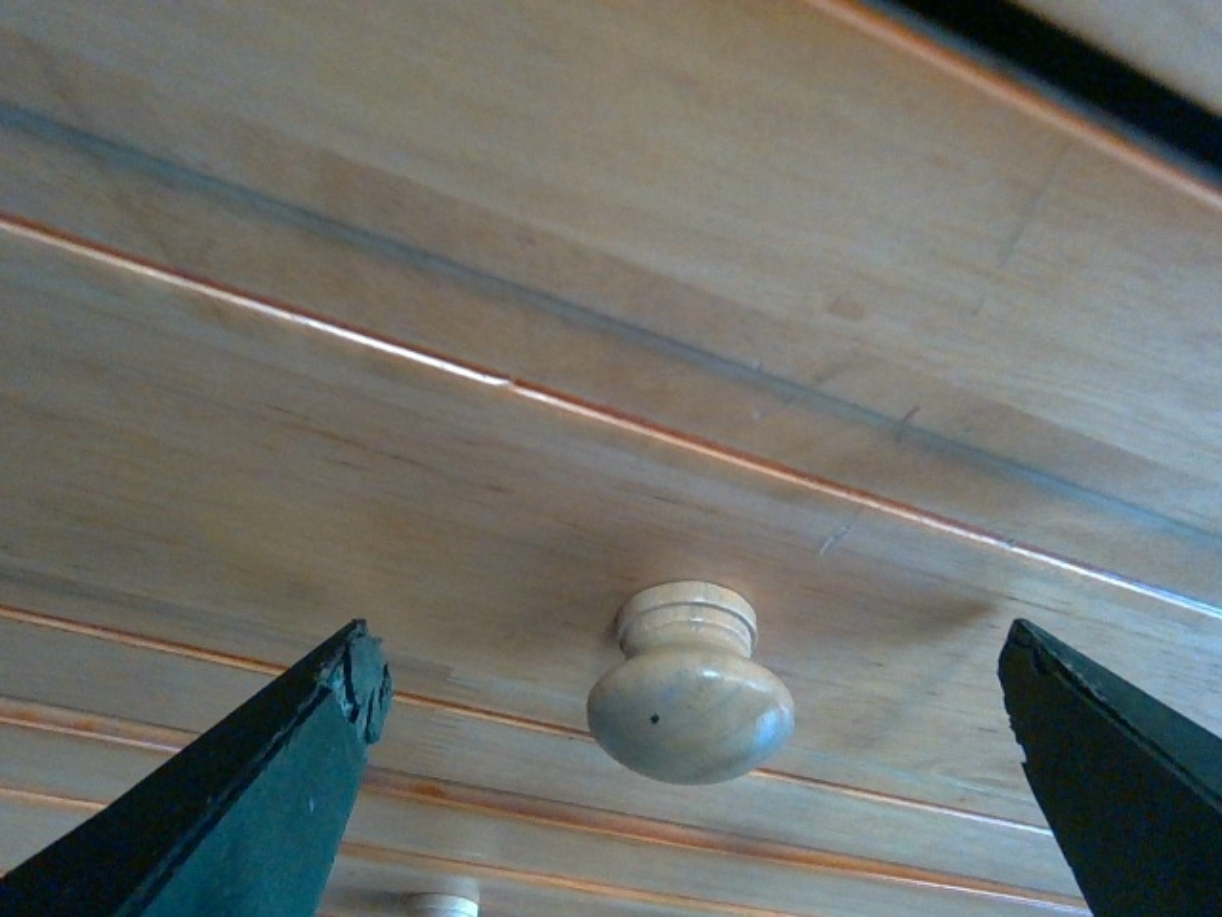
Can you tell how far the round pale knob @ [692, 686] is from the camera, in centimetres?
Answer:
8.6 centimetres
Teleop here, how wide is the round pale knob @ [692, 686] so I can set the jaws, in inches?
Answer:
0.9 inches
